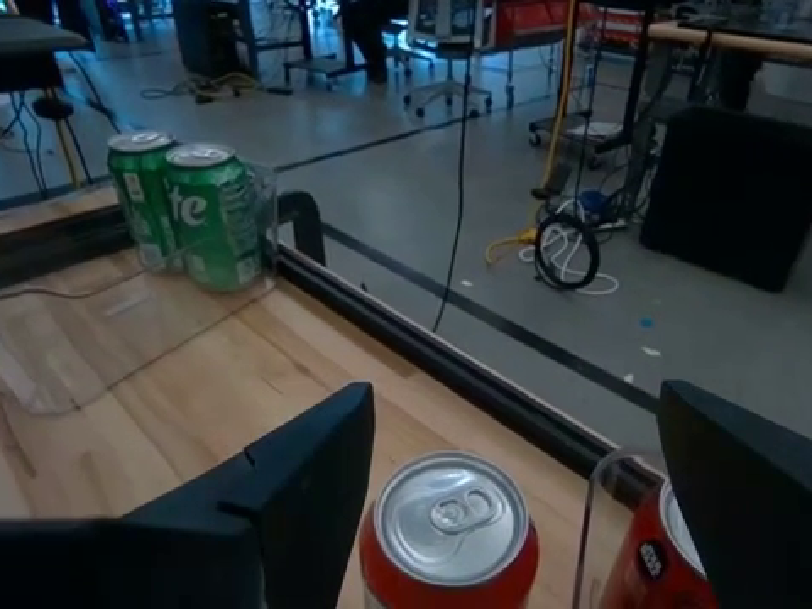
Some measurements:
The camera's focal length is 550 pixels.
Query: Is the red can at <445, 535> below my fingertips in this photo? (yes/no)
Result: yes
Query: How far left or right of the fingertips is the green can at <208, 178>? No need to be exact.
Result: left: 21 centimetres
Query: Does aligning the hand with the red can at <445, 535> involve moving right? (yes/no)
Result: no
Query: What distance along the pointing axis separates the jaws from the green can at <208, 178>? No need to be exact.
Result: 36 centimetres
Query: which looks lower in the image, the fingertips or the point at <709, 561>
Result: the point at <709, 561>
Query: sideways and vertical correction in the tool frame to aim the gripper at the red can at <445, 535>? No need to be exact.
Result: left: 1 centimetre, down: 8 centimetres
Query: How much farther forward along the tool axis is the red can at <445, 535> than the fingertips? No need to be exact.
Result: 5 centimetres
